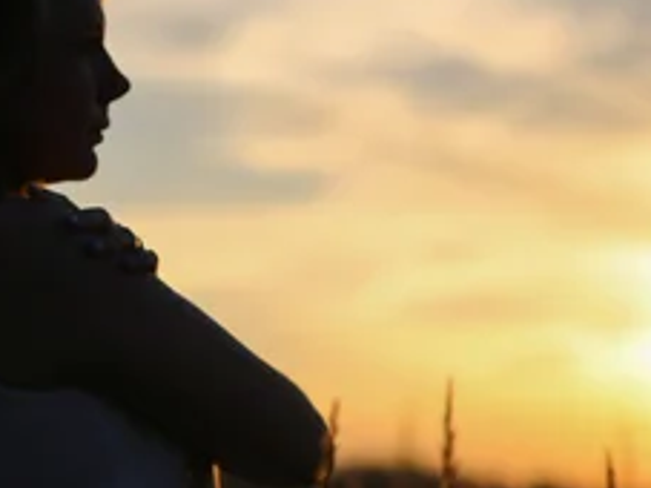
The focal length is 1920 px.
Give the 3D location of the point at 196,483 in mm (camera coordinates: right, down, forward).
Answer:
(-148, 276, 2200)

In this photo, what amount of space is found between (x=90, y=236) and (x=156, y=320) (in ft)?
0.37

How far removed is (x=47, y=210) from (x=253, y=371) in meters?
0.29

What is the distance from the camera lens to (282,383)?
7.08ft

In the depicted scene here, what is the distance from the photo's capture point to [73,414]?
6.55ft

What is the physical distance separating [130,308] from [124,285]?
3 cm

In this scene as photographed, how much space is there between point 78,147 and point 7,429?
40 centimetres

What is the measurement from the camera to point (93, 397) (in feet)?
6.63

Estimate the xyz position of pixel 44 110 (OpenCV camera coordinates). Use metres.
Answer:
(-0.32, -0.15, 2.21)

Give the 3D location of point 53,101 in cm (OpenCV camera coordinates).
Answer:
(-31, -16, 221)

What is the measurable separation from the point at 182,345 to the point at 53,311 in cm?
14

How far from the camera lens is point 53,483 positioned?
197 centimetres

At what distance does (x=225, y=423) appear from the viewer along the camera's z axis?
2.08m

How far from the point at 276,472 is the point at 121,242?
0.34 meters

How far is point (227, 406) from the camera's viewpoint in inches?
81.7

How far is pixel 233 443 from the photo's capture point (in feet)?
6.89

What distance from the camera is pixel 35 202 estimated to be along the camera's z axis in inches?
80.8

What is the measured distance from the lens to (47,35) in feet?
7.29
